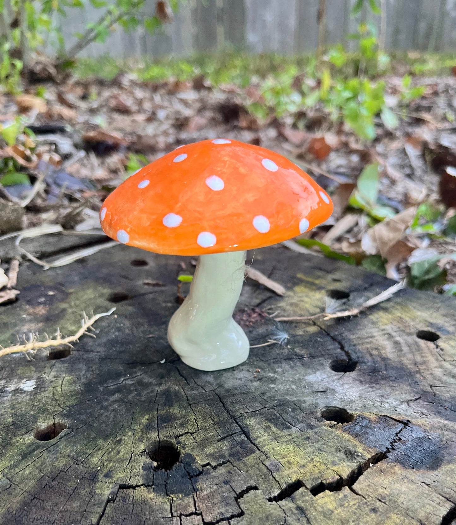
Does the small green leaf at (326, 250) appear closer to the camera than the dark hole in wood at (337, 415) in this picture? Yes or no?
No
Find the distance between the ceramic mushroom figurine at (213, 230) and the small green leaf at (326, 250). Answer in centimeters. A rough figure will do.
15
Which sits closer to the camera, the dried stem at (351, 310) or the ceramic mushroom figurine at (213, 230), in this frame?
ceramic mushroom figurine
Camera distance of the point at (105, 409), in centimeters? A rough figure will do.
25
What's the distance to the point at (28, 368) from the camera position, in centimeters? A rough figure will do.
27
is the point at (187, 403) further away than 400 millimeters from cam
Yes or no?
No
